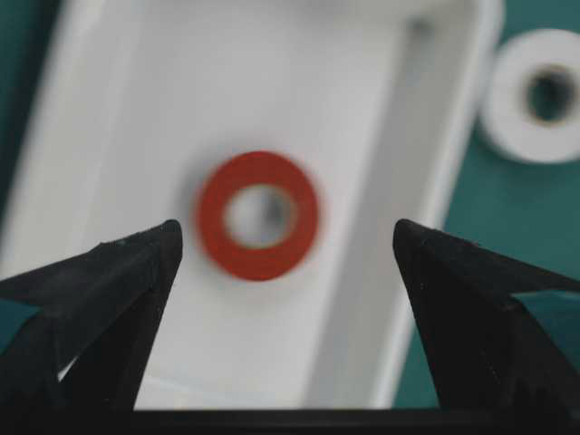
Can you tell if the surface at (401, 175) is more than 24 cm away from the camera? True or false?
true

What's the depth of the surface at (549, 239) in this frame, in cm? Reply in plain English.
Maybe 34.7 cm.

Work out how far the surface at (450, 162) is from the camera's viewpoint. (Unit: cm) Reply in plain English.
It's roughly 30.6 cm from the lens.

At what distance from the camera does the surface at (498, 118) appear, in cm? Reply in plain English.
It's about 32.8 cm away.

